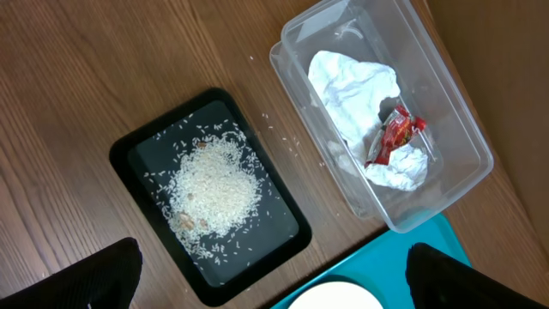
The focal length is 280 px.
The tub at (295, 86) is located 372 millimeters from the end effector's fingertips.
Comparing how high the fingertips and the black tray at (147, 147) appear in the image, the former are lower.
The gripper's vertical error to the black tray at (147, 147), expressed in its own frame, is 98 millimeters down.
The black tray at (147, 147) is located 371 millimeters from the end effector's fingertips.
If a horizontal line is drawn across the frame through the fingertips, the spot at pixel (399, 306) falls below it.
